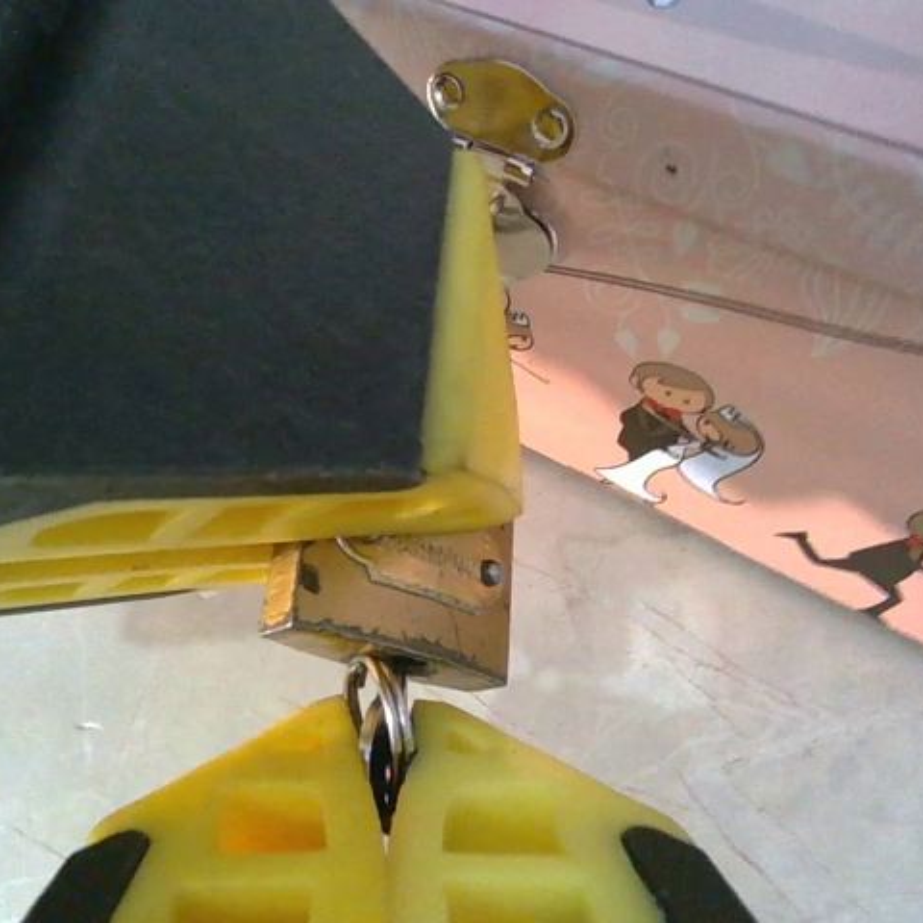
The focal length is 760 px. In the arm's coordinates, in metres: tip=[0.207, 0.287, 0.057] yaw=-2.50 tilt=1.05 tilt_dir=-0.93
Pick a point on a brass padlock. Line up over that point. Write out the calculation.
Brass padlock: at (422, 600)
Going straight down, the gripper lands at: (383, 749)
Error right in the picture ~ 0.005 m
Error up in the picture ~ 0.010 m
Picture right, in the arm's axes = (cos(yaw), sin(yaw)) = (cos(-2.50), sin(-2.50)) = (-0.801, -0.598)
Picture up, in the arm's axes = (-sin(yaw), cos(yaw)) = (0.598, -0.801)
Move = error right * picture right + error up * picture up = 0.005 * (-0.801, -0.598) + 0.010 * (0.598, -0.801) = (0.002, -0.011) m
Goal = tip + move = (0.207, 0.287) + (0.002, -0.011) = (0.209, 0.276) m
Distance to move = sqrt(0.002**2 + (-0.011)**2) = 0.011 m
Lined up already (within 0.02 m)? 0.011 < 0.02, so yes
